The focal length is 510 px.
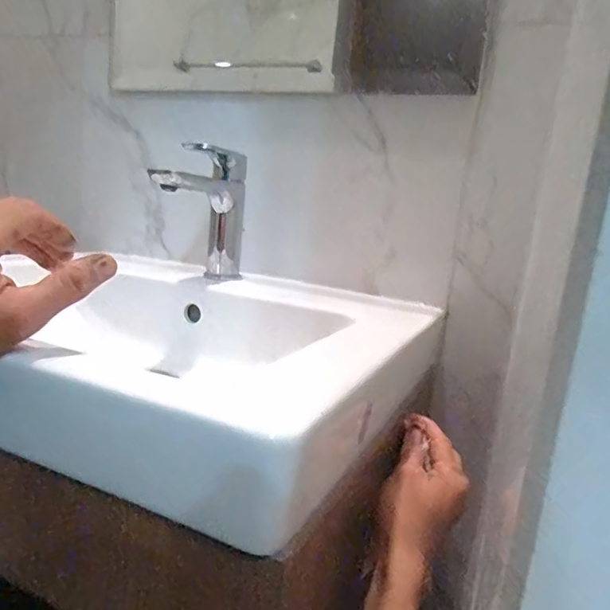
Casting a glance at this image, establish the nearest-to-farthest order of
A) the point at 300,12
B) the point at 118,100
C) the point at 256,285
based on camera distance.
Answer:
the point at 256,285 < the point at 118,100 < the point at 300,12

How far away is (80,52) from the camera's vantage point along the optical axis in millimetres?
855

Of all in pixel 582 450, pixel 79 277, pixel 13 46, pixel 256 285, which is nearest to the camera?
pixel 582 450

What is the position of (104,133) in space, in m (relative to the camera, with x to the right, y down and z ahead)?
(-0.282, -0.242, 0.718)

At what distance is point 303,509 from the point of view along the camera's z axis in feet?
0.82

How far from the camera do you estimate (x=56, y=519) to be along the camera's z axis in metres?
0.74

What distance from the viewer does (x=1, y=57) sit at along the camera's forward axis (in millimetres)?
786

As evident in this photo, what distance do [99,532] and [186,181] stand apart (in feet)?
1.78

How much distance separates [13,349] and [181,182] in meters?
0.28

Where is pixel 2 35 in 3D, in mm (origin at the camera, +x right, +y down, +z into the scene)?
(-438, -391, 739)

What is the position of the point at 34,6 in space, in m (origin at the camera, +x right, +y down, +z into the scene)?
(-0.387, -0.427, 0.729)

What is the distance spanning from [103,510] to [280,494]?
0.61 meters

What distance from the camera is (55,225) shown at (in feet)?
1.06

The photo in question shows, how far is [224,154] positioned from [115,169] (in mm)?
254

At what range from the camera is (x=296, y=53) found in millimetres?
1621

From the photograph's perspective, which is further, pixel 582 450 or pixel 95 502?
pixel 95 502

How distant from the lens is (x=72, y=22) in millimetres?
796

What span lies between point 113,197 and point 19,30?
0.28 metres

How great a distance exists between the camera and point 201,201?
693mm

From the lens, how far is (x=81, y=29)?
814 millimetres

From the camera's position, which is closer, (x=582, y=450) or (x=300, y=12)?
(x=582, y=450)

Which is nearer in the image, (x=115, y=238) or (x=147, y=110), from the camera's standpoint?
(x=147, y=110)
